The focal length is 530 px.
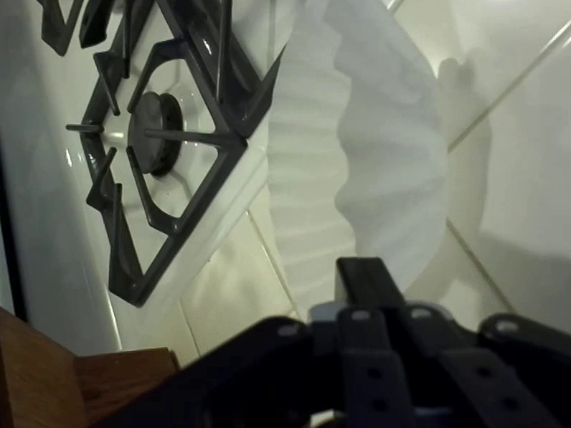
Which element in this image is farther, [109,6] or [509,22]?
[109,6]

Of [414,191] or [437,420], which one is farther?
[414,191]

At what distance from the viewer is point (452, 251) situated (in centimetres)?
24.4

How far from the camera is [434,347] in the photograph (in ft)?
0.365

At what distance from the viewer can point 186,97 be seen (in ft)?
1.510

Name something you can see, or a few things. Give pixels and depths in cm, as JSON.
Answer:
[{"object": "stove grate", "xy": [191, 202], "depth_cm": 42.4}, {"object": "large white liner", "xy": [358, 145], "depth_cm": 20.3}, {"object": "wooden knife block", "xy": [34, 388], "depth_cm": 29.3}]

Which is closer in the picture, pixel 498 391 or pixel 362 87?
pixel 498 391

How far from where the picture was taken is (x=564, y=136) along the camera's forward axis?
211 mm

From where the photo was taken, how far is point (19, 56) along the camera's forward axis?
73.1 centimetres

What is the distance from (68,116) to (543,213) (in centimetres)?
59.1

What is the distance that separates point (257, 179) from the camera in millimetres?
362

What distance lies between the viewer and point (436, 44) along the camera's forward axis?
258mm

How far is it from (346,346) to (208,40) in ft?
1.156

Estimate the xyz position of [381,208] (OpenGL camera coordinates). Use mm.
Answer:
(37, 2, -204)

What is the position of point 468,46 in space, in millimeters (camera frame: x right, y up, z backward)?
(83, 76, -245)

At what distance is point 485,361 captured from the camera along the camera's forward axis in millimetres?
102

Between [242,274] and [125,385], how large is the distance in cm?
11.9

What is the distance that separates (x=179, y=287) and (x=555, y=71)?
0.317 meters
